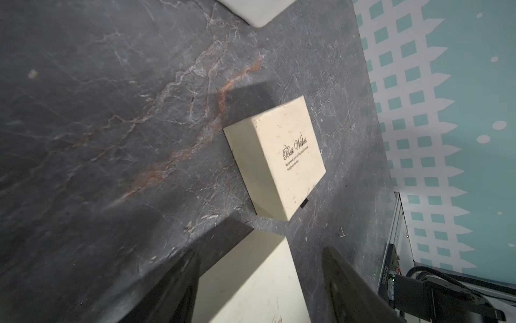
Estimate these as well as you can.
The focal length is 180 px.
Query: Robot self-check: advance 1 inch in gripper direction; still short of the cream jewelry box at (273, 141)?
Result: yes
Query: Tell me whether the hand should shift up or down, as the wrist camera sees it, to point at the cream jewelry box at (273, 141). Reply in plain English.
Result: To face the cream jewelry box at (273, 141) head-on, the arm should shift in its camera frame up.
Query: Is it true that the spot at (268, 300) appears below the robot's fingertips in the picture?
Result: Yes.
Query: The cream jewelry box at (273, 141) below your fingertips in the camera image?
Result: No.
